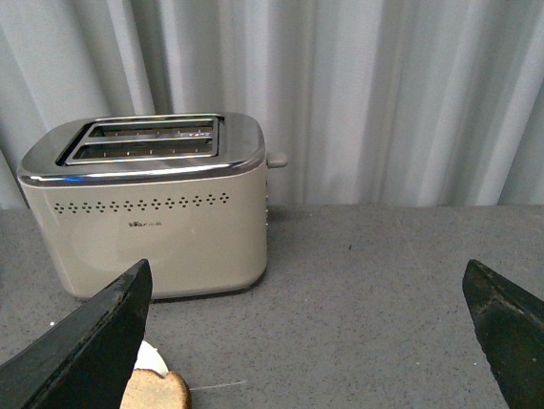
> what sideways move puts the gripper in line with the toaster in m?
left by 0.107
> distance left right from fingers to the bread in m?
left by 0.112
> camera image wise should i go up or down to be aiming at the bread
down
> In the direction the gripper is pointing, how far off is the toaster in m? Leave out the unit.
0.235
